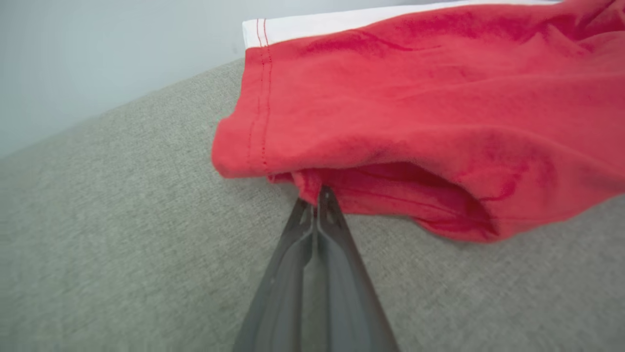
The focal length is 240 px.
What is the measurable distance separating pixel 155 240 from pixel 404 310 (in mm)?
93

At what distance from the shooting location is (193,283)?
8.2cm

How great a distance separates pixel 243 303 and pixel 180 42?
0.30 m

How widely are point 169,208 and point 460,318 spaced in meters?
0.11

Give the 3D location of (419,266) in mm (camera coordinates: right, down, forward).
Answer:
(36, 33, 79)

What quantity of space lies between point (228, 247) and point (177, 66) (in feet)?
0.93

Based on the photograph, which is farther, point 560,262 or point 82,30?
point 82,30

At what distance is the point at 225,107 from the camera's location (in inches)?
5.46

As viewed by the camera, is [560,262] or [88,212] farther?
[88,212]

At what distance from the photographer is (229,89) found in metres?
0.15

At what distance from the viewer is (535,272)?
0.247 ft

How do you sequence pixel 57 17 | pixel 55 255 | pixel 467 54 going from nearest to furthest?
pixel 55 255
pixel 467 54
pixel 57 17

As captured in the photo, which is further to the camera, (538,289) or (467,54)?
(467,54)

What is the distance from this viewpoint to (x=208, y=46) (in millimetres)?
291

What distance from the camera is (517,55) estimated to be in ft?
0.45

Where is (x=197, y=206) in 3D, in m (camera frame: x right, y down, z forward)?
(-0.047, 0.016, 0.099)

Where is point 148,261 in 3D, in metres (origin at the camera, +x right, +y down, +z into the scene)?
(-0.061, 0.035, 0.088)

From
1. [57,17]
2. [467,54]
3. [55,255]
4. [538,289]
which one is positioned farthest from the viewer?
[57,17]

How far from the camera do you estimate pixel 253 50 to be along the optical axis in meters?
0.16

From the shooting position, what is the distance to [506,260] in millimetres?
78

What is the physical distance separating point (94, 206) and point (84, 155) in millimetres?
44

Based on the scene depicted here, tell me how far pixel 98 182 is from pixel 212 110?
6.7 centimetres

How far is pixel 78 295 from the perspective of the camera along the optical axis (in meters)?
0.08
